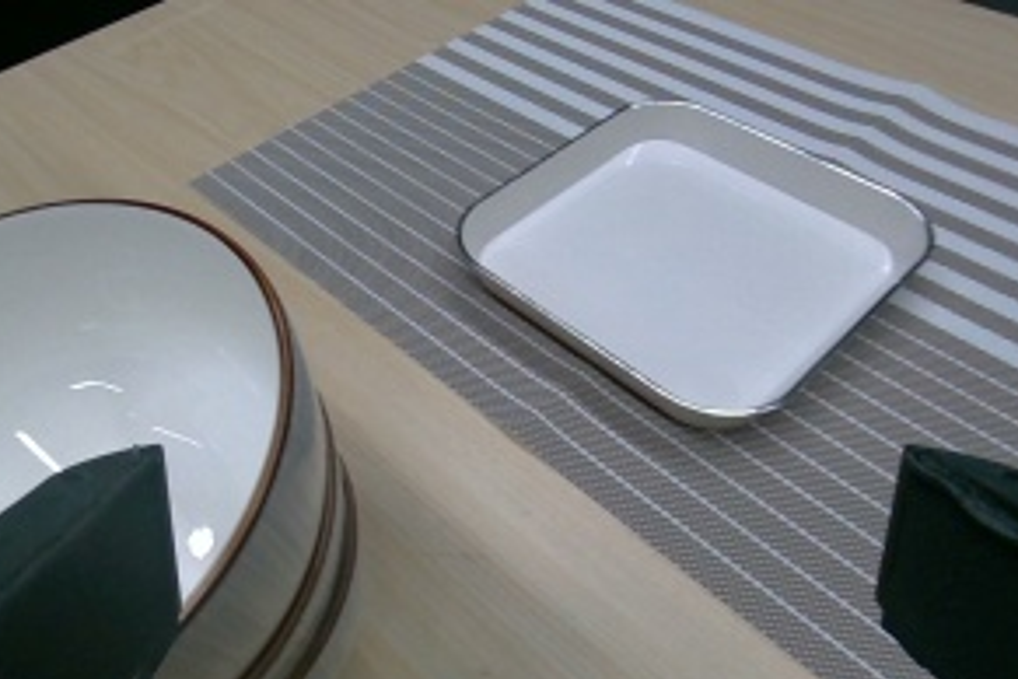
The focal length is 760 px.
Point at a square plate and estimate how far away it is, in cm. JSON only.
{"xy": [701, 253], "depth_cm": 32.4}
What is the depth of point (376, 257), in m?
0.336
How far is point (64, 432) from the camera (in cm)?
18.9
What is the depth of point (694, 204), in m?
0.343
